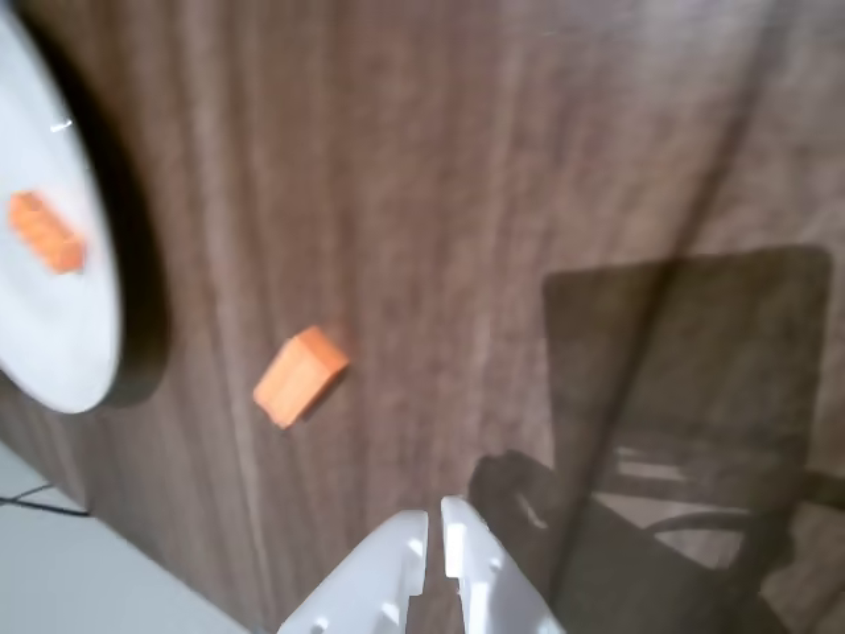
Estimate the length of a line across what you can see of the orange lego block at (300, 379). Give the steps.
Physical span ≈ 1.9 cm
Edges: (277, 355), (317, 396)
Span in pixels = √((317 - 277)² + (396 - 355)²) = 57 px
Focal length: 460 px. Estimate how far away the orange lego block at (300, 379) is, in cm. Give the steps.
Depth = focal length × physical span / span in pixels = 460 × 1.9 / 57 = 15.3 cm
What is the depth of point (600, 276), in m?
0.10
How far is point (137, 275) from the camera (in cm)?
19.9
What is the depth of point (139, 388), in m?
0.24
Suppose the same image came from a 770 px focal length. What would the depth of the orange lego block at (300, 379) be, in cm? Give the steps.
Depth = focal length × physical span / span in pixels = 770 × 1.9 / 57 = 25.7 cm
